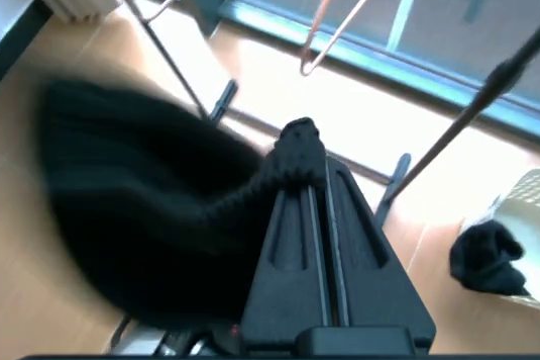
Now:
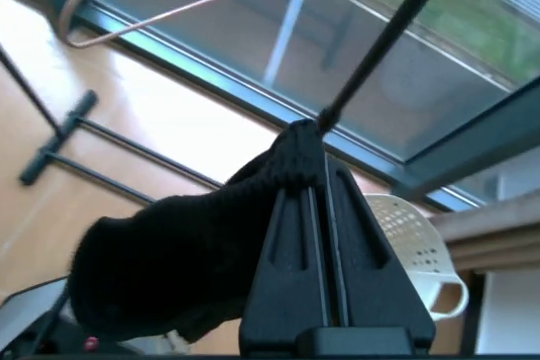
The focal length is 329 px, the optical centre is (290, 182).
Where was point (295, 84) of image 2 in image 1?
[434, 45]
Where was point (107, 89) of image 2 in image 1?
[244, 76]
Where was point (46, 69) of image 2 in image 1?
[197, 65]
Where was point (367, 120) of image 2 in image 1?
[530, 77]
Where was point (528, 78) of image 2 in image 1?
out of view
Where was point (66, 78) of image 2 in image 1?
[215, 71]
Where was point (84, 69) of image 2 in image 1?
[226, 60]
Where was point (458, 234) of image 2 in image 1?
out of view
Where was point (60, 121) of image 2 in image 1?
[210, 111]
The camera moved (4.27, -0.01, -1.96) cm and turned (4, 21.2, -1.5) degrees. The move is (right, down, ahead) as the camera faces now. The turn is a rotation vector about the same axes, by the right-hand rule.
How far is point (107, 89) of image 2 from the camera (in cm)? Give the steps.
In image 1: (244, 76)
Lens distortion: small
Without the rotation = (244, 76) rotated by (-4, -21.2, 1.5) degrees = (112, 86)
Disparity in x = 112 − 107 = 5 px, too small to triangulate
Depth ≈ 124.7 cm
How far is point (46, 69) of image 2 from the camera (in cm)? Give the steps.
In image 1: (197, 65)
Lens distortion: small
Without the rotation = (197, 65) rotated by (-4, -21.2, 1.5) degrees = (51, 66)
Disparity in x = 51 − 46 = 5 px, too small to triangulate
Depth ≈ 120.9 cm
